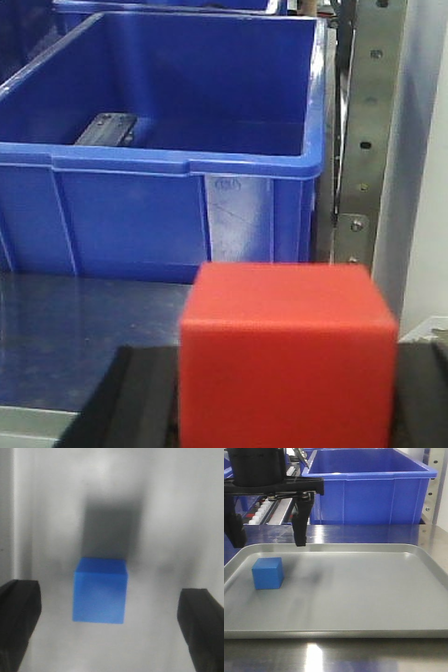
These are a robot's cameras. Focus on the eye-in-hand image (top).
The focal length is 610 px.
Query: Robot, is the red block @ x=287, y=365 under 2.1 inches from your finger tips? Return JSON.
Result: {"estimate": true}
